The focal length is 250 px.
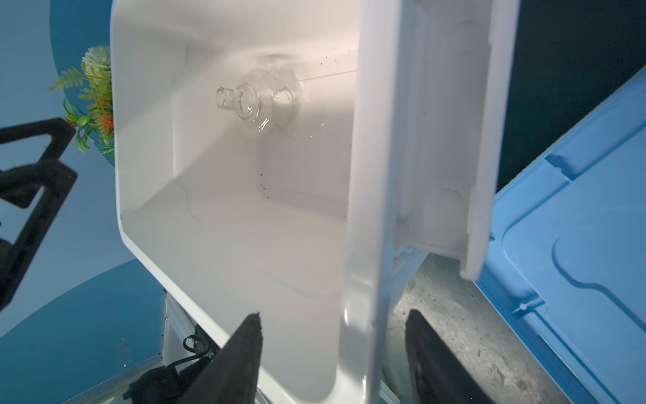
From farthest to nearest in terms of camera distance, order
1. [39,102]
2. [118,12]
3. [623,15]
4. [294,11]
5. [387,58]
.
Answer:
[39,102], [118,12], [294,11], [623,15], [387,58]

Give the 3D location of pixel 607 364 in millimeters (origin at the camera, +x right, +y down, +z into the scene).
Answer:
(182, 97, 165)

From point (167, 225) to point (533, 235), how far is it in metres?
0.332

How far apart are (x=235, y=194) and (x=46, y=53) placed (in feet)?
1.411

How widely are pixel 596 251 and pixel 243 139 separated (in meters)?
0.368

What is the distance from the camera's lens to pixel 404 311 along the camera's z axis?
259 millimetres

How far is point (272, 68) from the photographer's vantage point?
1.061 feet

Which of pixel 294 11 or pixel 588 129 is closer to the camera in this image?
pixel 588 129

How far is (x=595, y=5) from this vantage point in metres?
0.144

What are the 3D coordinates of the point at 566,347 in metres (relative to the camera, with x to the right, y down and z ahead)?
(0.168, 0.093, 0.177)

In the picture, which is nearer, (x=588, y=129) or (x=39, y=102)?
(x=588, y=129)

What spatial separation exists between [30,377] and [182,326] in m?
0.298

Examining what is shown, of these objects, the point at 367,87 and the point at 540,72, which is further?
the point at 540,72

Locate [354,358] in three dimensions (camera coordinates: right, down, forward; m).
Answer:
(0.010, 0.046, 0.083)

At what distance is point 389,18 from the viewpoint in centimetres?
6.4

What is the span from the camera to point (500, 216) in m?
0.190

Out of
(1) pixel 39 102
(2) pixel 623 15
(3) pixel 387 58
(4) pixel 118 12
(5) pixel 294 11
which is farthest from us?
(1) pixel 39 102

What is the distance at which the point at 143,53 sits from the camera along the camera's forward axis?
0.844 ft

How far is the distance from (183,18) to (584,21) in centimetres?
34.3

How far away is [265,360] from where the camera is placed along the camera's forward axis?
12.4 cm

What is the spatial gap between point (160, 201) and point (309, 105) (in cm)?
20.6

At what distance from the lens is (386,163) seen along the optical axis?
0.071 m

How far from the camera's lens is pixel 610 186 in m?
0.150
